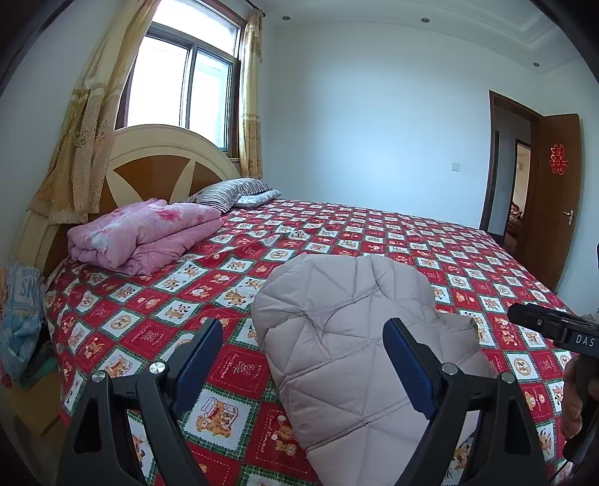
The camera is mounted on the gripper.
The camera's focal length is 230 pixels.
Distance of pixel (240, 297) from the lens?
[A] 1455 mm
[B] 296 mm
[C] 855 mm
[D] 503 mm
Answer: D
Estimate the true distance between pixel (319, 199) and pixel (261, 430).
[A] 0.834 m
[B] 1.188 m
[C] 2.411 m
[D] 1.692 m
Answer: C
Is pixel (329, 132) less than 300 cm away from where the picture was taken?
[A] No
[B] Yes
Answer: B
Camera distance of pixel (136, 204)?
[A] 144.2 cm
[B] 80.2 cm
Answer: B
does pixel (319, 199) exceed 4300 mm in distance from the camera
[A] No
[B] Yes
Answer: A
